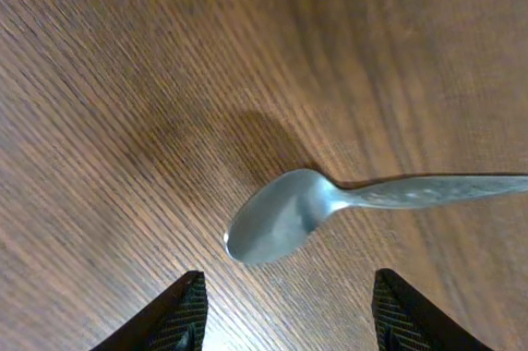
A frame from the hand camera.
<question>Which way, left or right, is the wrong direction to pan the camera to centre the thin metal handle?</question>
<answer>left</answer>
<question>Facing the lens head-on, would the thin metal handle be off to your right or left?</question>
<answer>left</answer>
